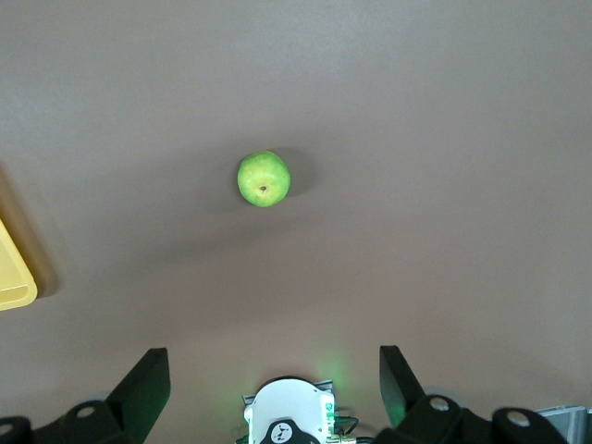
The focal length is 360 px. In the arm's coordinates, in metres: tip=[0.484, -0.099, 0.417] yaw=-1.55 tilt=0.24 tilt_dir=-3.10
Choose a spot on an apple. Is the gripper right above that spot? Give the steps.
Apple: at (264, 175)
Going straight down, the gripper lands at: (286, 173)
Gap right in the image ≈ -0.031 m
Gap up in the image ≈ 0.002 m
Image right, in the arm's axes = (cos(yaw), sin(yaw)) = (cos(-1.55), sin(-1.55)) = (0.021, -1.000)
Image up, in the arm's axes = (-sin(yaw), cos(yaw)) = (1.000, 0.021)
Move = gap right × image right + gap up × image up = -0.031 × (0.021, -1.000) + 0.002 × (1.000, 0.021) = (0.001, 0.031) m
New position = tip + move = (0.484, -0.099) + (0.001, 0.031) = (0.485, -0.068) m
Length of the move = √(0.001² + 0.031²) = 0.031 m
Lined up (within 0.02 m)? 0.031 ≥ 0.02, so no
